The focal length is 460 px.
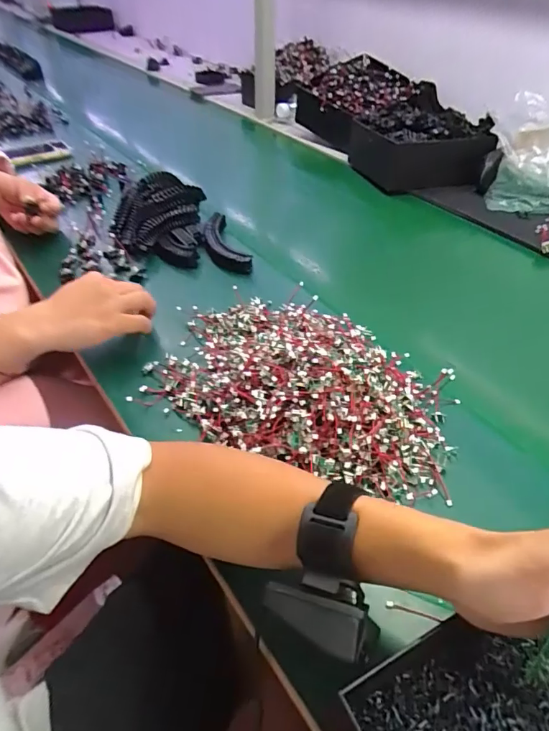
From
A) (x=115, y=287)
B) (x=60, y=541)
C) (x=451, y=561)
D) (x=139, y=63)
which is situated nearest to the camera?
(x=451, y=561)

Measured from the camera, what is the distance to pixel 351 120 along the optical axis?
0.94 m

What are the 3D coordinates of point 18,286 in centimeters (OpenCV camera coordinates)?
(-37.2, -11.5, 66.9)

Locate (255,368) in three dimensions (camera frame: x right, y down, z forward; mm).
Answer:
(-19, 3, 456)

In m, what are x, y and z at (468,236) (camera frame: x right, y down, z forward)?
(0.376, -0.250, 0.894)

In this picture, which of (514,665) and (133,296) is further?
(133,296)

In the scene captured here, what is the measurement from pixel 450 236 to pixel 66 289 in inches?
29.09

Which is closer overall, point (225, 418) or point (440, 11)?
point (225, 418)

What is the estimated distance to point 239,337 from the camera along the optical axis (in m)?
0.56

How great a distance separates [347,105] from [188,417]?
2.901ft

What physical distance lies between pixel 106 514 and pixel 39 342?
247mm

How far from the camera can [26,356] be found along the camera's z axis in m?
0.48

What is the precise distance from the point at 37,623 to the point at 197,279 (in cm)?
44.3

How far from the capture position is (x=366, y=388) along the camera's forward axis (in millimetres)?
437

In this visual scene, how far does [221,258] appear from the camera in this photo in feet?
2.22

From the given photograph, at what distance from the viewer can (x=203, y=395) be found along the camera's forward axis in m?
0.48

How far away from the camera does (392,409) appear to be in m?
0.43

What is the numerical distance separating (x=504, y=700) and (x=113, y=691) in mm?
337

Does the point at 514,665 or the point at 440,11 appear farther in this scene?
the point at 440,11

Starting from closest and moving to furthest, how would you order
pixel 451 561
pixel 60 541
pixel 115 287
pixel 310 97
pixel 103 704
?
1. pixel 451 561
2. pixel 60 541
3. pixel 103 704
4. pixel 115 287
5. pixel 310 97

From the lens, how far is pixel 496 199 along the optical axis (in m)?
0.89

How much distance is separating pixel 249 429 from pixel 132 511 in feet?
0.48

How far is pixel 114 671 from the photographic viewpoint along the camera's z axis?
43.4cm
